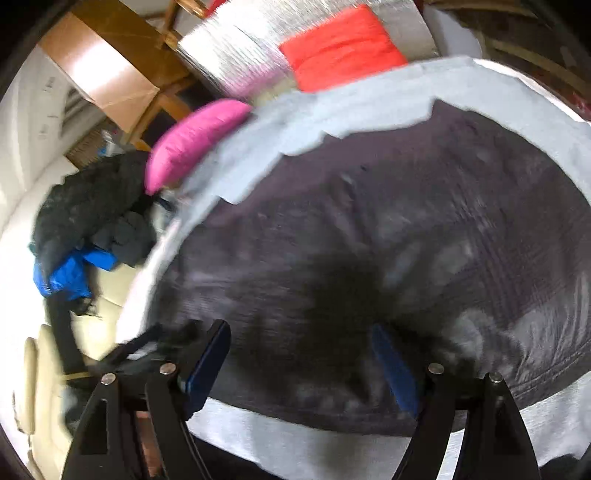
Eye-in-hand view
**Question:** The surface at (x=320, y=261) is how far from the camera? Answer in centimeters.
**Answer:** 16.6 cm.

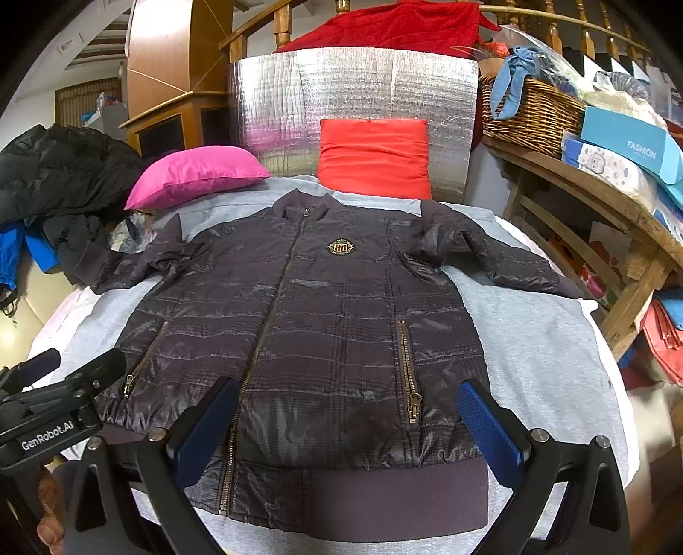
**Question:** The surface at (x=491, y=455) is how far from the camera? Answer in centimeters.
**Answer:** 7.1 cm.

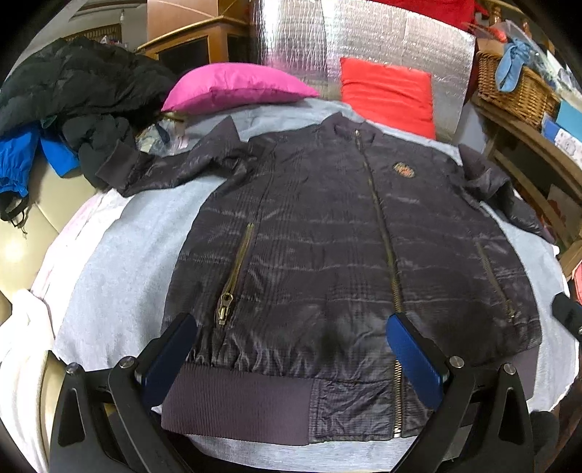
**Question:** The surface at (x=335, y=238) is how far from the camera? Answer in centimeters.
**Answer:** 25.9 cm.

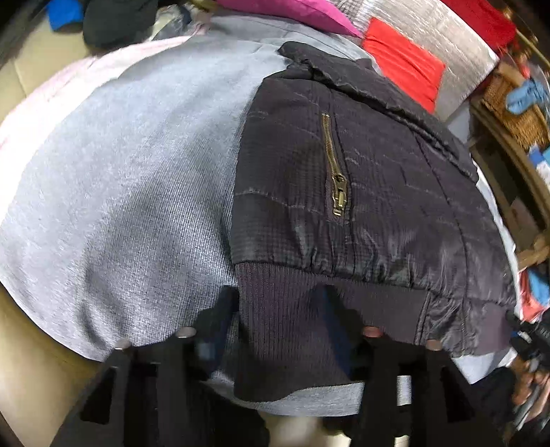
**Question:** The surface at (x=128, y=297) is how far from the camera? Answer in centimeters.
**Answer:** 9.6 cm.

